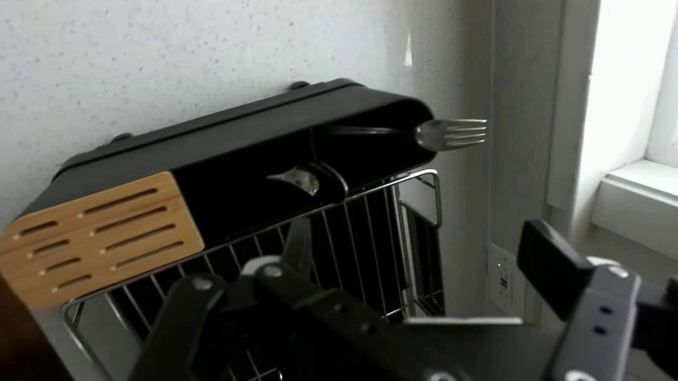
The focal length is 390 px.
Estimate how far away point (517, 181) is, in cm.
55.9
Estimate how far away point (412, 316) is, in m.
0.53
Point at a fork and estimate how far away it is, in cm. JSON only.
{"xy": [441, 135], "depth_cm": 30.4}
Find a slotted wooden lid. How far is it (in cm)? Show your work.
Position in the image: (104, 237)
Edges: (79, 198), (111, 284)
Span in pixels = sqrt((111 - 79)^2 + (284 - 198)^2) = 92 px
True span ≈ 6.1 cm
Distance from the camera = focal length * true span / span in pixels = 390 * 6.1 / 92 = 25.9 cm
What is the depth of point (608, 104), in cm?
41.3
